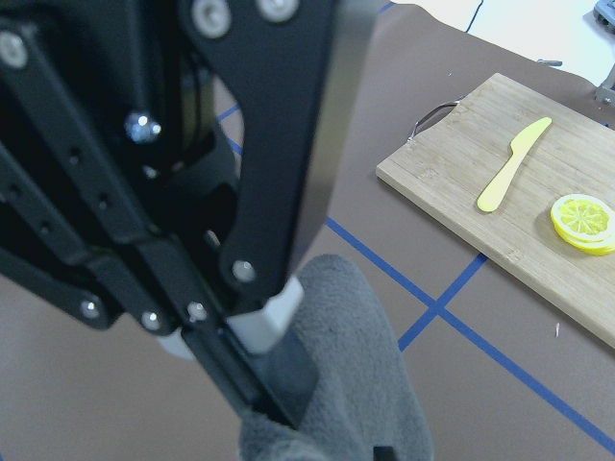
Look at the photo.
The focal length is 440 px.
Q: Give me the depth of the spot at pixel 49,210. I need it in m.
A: The camera is 0.099 meters from the spot at pixel 49,210.
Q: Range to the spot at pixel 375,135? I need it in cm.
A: The spot at pixel 375,135 sits about 58.8 centimeters away.
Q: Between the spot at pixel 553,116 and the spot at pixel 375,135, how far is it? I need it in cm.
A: 22.2 centimeters
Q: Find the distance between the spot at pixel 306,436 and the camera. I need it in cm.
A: That's 12.8 centimeters.
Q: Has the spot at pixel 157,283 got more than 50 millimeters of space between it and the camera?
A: yep
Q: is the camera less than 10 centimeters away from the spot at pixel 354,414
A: nope
